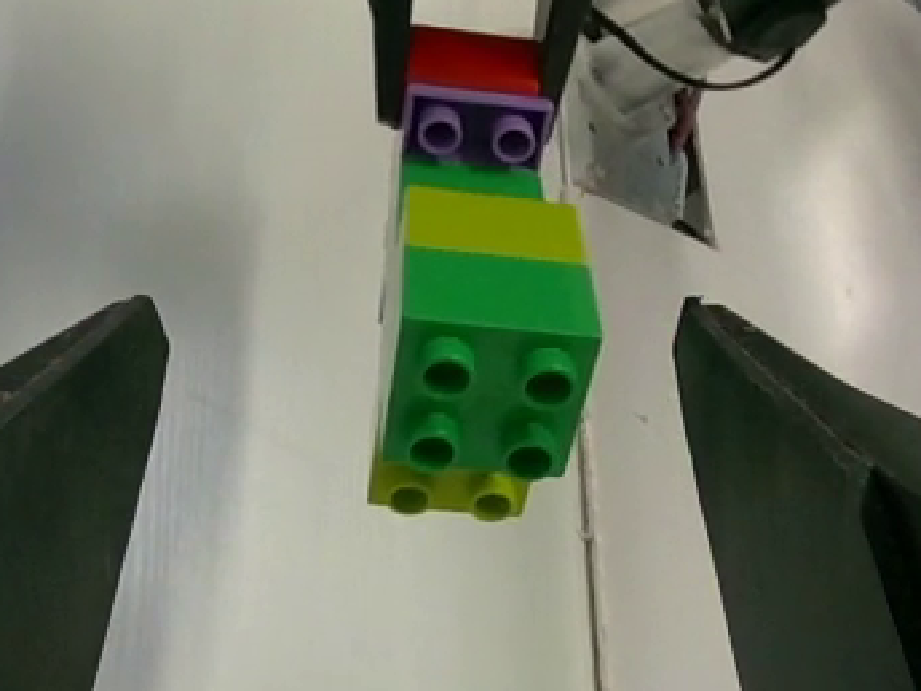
Is the purple brick left or right of the robot hand? Tell me briefly. Answer: The purple brick? right.
Along the direction of approach, how far does the purple brick lie ahead of the tips? Tell me briefly. Answer: Close to 7.9 cm.
